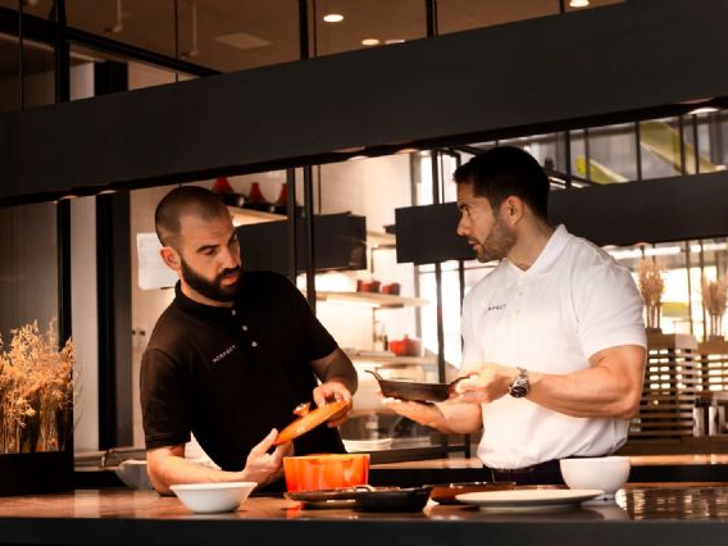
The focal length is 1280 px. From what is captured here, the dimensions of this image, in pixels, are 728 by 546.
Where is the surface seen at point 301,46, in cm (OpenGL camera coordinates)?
(-18, 66, -375)

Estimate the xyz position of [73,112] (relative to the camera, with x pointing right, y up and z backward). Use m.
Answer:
(-0.69, 0.38, -3.07)

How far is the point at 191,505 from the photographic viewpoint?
2.35 meters

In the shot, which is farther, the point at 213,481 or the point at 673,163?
the point at 673,163

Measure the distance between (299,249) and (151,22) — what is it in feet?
4.82

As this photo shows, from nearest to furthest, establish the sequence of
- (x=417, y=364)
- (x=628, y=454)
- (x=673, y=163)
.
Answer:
(x=628, y=454)
(x=673, y=163)
(x=417, y=364)

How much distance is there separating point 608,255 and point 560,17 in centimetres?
101

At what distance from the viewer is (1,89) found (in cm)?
684

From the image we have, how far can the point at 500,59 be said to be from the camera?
2438mm

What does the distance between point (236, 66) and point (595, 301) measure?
16.7ft

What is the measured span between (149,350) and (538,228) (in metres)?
1.04

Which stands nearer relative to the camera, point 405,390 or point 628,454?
point 405,390

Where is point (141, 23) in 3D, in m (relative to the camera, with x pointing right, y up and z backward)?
(-1.20, 1.35, -6.92)

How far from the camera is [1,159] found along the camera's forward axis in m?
3.22

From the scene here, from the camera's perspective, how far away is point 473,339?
11.3 ft

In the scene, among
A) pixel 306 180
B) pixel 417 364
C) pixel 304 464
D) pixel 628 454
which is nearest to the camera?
pixel 304 464

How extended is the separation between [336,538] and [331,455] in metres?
0.50

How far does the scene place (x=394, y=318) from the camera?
10.0 meters

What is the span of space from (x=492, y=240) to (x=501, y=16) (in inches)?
154

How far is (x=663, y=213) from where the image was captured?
503 centimetres

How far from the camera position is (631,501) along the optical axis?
2.41 meters

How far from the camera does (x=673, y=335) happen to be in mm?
6677
